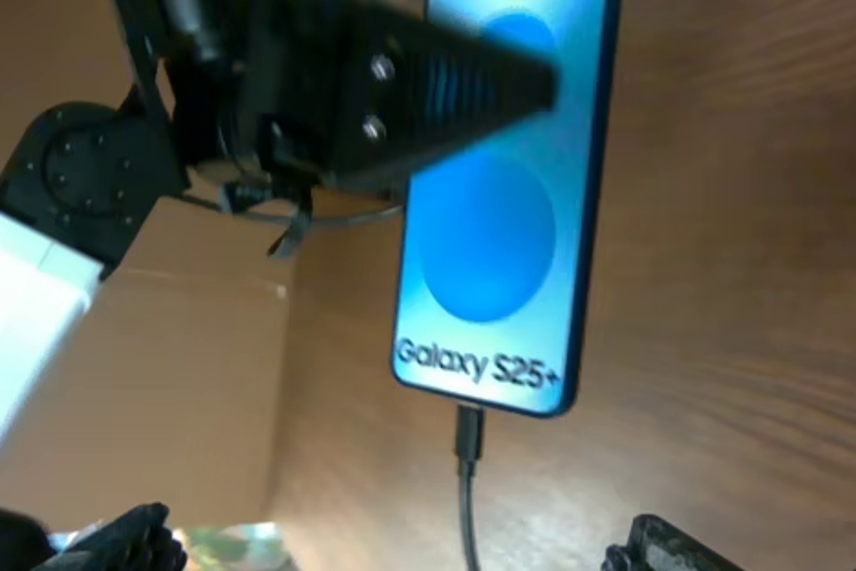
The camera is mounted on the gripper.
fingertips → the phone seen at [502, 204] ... 131 millimeters
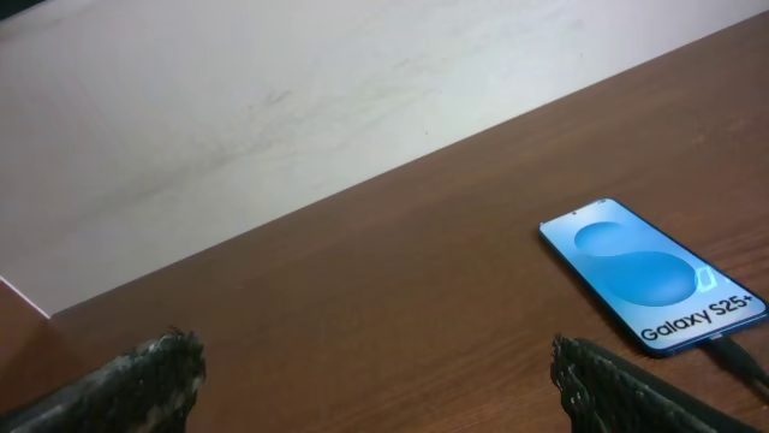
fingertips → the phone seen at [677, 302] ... 251 millimeters
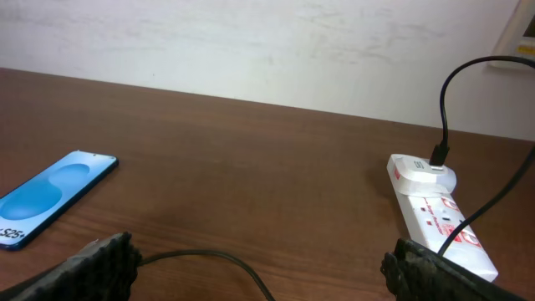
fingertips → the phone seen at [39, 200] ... 331 millimeters
